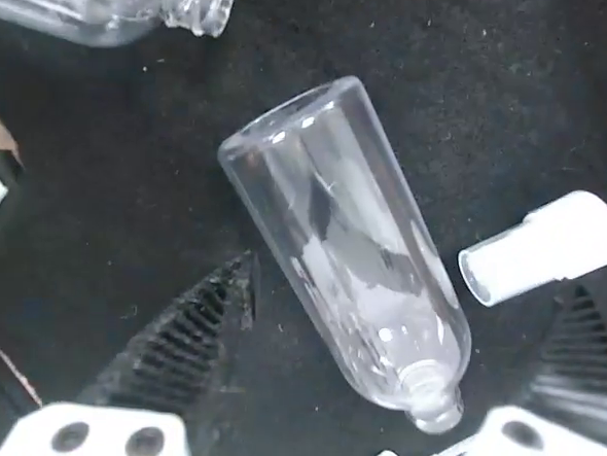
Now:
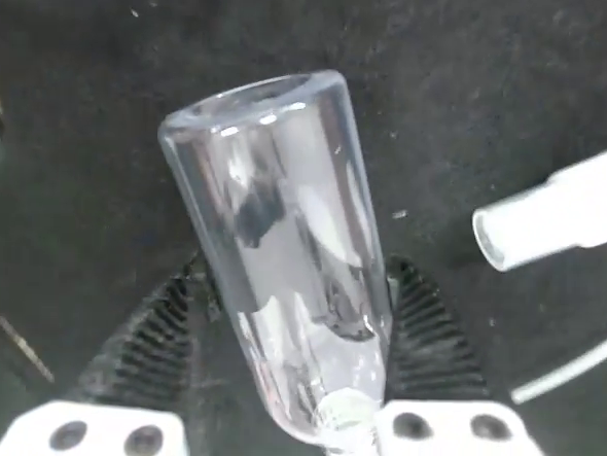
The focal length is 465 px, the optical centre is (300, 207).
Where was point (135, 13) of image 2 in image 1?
[145, 69]
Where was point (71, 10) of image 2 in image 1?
[88, 66]
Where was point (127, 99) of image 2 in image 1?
[134, 143]
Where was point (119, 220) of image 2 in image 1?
[123, 256]
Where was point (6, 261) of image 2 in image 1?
[14, 298]
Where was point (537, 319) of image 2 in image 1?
[520, 346]
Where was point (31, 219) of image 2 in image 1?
[40, 256]
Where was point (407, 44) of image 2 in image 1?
[385, 93]
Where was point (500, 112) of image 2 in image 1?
[470, 151]
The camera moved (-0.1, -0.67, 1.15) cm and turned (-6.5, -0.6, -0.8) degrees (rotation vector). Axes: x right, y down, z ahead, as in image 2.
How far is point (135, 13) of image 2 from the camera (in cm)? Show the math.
Same point in image 1: (145, 69)
Lens distortion: small
Corrected for the turn = (145, 69) rotated by (6.5, 0.6, 0.8) degrees = (146, 8)
Disparity in x = 146 − 135 = 11 px
Pixels from centre = 146 − 300 = -154 px
Depth = (focal length × move right − pixels from centre × move ahead) ÷ disparity = (465 × (-0.1) − (-154) × 1.15) ÷ 11 = (-46.5 − (-177.1)) ÷ 11 = 130.6 ÷ 11 = 11.9 cm
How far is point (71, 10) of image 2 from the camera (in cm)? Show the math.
Same point in image 1: (88, 66)
Lens distortion: small
Corrected for the turn = (88, 66) rotated by (6.5, 0.6, 0.8) degrees = (87, 4)
Disparity in x = 87 − 71 = 16 px
Pixels from centre = 87 − 300 = -213 px
Depth = (focal length × move right − pixels from centre × move ahead) ÷ disparity = (465 × (-0.1) − (-213) × 1.15) ÷ 16 = (-46.5 − (-244.95)) ÷ 16 = 198.45 ÷ 16 = 12.4 cm
